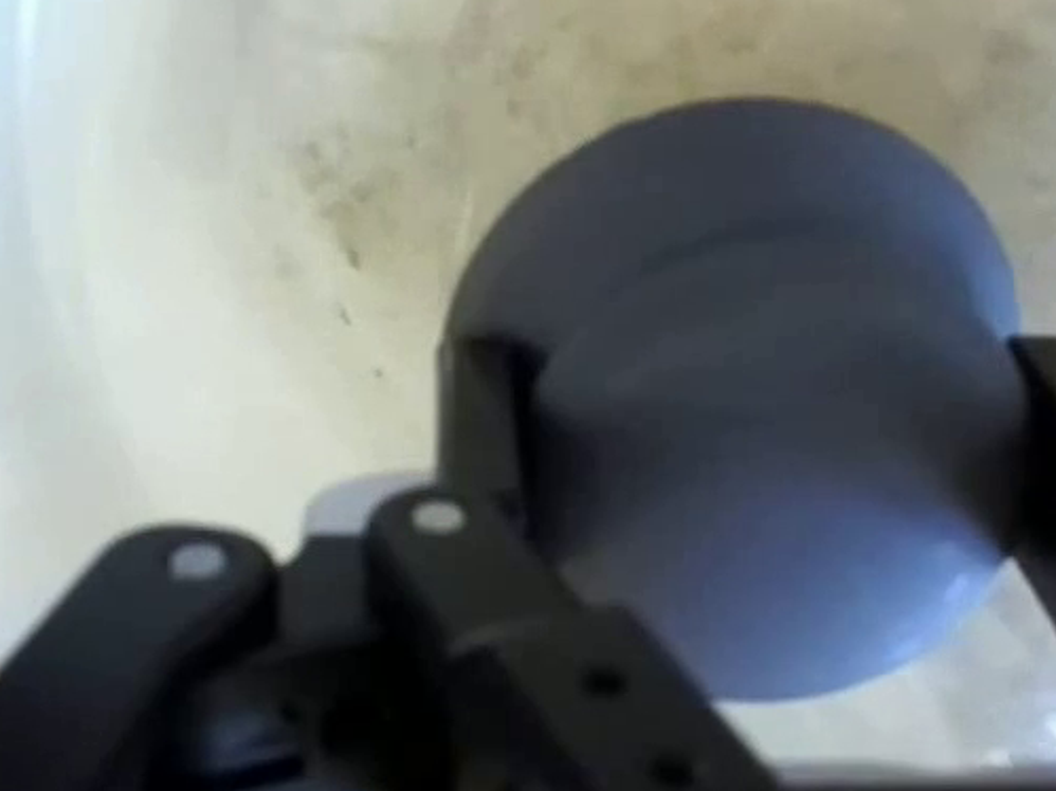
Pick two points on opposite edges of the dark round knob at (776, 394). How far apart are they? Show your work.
Real size ≈ 6.1 cm
Endpoints: (543, 173), (985, 592)
Size in the image = √((985 - 543)² + (592 - 173)²) = 609 px
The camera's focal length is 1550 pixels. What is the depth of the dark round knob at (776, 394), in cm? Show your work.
Distance = focal length × real size / size in the image = 1550 × 6.1 / 609 = 15.5 cm
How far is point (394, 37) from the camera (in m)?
0.263
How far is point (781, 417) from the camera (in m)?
0.147
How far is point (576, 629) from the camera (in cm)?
10.2
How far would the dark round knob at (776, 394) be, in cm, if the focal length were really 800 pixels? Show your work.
Distance = focal length × real size / size in the image = 800 × 6.1 / 609 = 8.0 cm
